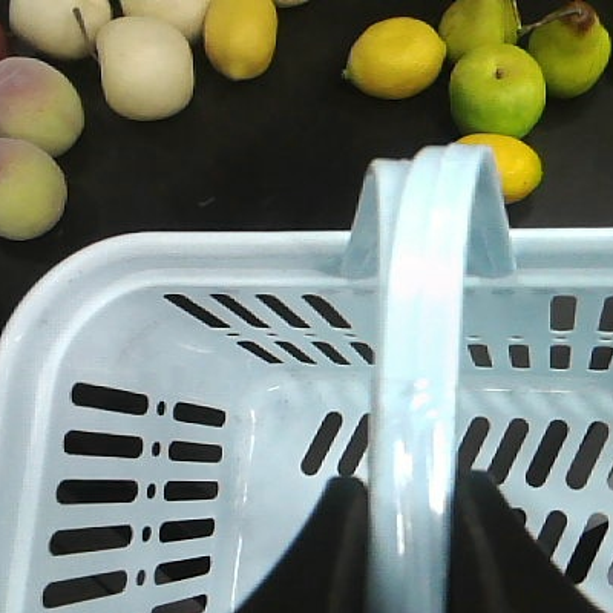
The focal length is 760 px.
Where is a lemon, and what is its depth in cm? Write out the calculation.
Pixel: (397, 57)
Opposite edges: (353, 45), (438, 70)
Span in the image = sqrt((438 - 353)**2 + (70 - 45)**2) = 89 px
Physical span ~ 7.4 cm
Distance = focal length * physical span / span in the image = 760 * 7.4 / 89 = 63.2 cm
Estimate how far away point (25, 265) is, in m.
0.602
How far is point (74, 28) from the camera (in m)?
0.625
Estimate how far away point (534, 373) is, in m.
0.327
